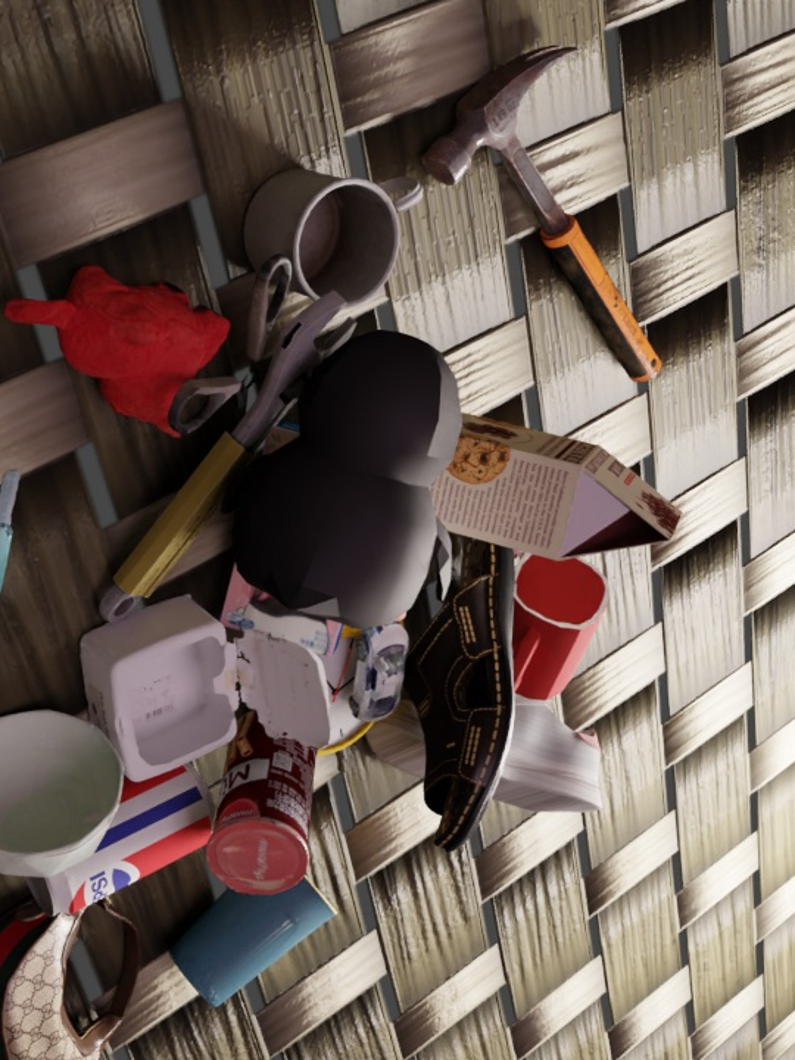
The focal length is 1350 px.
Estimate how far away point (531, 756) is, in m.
1.109
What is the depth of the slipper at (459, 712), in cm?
104.3
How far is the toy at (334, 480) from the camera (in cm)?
86.0
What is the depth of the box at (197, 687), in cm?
94.1
